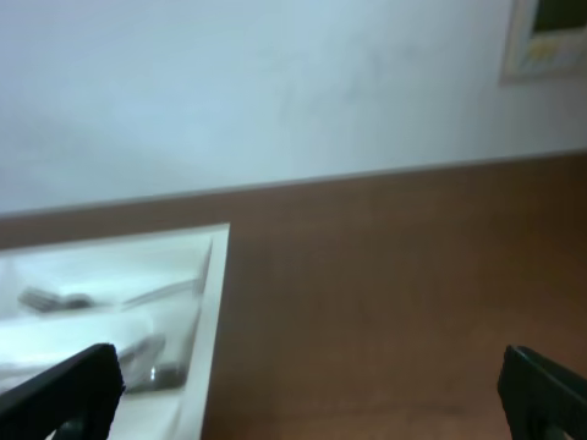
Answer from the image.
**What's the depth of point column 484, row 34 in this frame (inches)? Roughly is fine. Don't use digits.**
Twenty-one inches

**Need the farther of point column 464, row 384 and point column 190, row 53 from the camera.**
Point column 190, row 53

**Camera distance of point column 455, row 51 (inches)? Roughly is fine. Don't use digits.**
Twenty-two inches

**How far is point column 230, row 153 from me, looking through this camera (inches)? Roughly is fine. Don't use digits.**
Twenty-five inches

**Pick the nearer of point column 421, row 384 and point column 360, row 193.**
Point column 421, row 384

